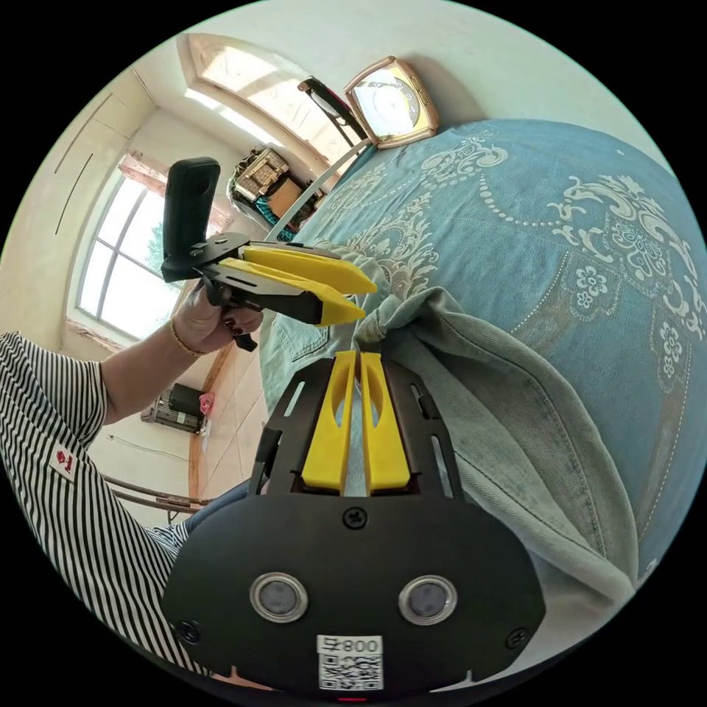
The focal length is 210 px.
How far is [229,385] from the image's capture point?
244.8cm

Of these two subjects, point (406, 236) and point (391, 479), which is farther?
point (406, 236)

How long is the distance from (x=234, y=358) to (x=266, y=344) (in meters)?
2.78

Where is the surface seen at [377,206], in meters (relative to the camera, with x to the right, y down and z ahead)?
(0.052, -0.375, 0.428)

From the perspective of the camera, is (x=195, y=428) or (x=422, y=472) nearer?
(x=422, y=472)

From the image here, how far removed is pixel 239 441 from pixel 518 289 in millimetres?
2172

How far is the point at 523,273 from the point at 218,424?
10.065 ft

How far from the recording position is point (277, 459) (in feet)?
0.21

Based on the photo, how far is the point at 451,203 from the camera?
274 mm

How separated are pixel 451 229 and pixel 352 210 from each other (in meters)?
0.39

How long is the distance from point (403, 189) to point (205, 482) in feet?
11.17

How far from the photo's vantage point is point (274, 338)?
0.40 meters

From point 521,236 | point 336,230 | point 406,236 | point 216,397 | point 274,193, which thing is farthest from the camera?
point 216,397

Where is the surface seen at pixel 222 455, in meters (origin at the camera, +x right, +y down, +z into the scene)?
(-1.501, 1.075, 1.893)

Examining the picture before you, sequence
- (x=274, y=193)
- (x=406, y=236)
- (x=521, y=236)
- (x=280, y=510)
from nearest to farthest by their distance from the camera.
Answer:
(x=280, y=510) → (x=521, y=236) → (x=406, y=236) → (x=274, y=193)

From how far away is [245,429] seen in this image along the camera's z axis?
1.70m

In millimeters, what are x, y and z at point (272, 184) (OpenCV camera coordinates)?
(-823, -1719, 1507)

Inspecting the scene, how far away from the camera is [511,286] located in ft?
0.57

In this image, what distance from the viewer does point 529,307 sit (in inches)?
6.11

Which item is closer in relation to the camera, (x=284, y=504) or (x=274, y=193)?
(x=284, y=504)

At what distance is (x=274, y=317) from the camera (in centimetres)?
43.7

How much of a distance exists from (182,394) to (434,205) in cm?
402.3

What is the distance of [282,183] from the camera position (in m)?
1.58
